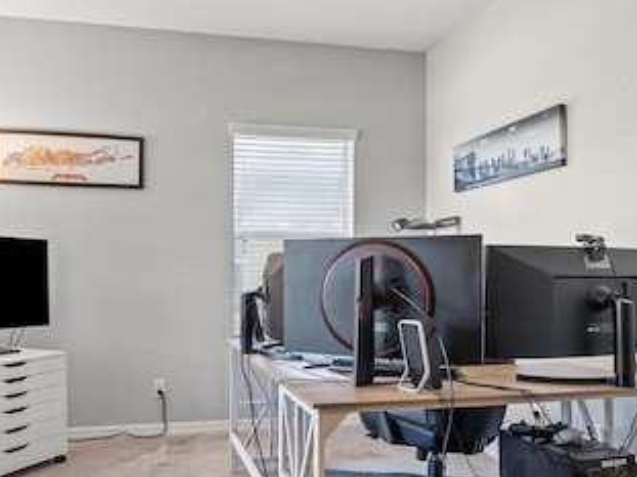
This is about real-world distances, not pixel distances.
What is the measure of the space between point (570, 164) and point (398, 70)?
70.9 inches

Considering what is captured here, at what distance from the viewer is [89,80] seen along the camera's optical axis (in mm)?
3775

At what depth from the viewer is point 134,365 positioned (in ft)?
12.3

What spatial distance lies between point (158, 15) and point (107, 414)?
2629 millimetres

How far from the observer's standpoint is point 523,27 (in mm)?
3419

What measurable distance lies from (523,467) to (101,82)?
335 cm

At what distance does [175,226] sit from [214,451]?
4.99 ft

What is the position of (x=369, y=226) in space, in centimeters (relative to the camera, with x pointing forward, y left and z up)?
(431, -36, 8)

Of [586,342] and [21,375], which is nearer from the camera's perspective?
[586,342]

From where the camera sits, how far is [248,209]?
4.07 m

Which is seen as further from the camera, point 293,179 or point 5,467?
point 293,179

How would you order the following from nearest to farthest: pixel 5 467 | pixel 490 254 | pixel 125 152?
pixel 490 254
pixel 5 467
pixel 125 152

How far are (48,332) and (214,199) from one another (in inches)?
56.1

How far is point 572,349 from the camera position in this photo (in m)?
1.93

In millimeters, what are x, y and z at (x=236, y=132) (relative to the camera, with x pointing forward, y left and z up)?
(4032, 589, 729)

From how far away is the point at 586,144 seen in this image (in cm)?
292

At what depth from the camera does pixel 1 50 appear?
3.64 metres

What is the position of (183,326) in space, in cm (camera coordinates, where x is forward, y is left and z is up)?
(386, 95, -62)

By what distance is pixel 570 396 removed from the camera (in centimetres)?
183

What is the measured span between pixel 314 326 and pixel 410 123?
2.84m

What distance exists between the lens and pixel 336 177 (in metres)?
4.29

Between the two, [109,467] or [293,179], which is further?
[293,179]

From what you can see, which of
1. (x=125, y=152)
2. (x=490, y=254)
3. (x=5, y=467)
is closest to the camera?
(x=490, y=254)
